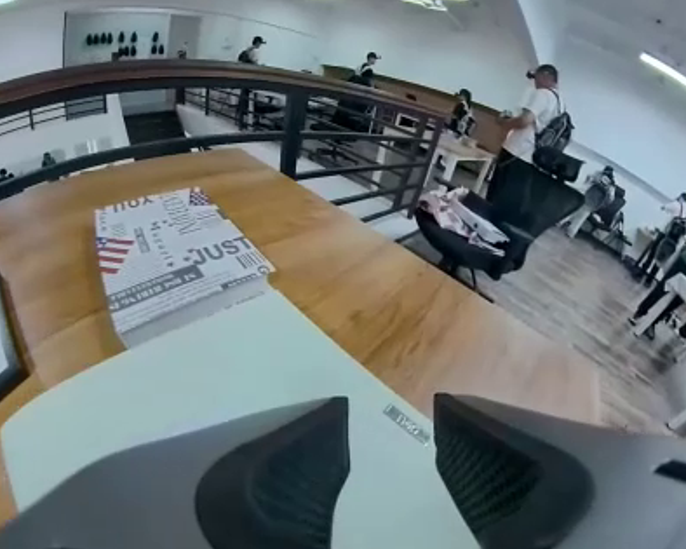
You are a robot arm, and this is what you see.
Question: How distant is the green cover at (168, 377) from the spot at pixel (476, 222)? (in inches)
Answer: 57.2 in

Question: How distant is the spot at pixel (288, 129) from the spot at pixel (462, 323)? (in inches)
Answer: 37.7 in

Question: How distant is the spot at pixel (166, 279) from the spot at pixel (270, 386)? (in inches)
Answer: 6.9 in

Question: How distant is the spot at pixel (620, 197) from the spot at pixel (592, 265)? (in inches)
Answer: 72.0 in

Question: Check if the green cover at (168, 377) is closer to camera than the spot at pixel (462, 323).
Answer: yes

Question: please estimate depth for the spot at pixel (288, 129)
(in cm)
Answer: 95.2 cm

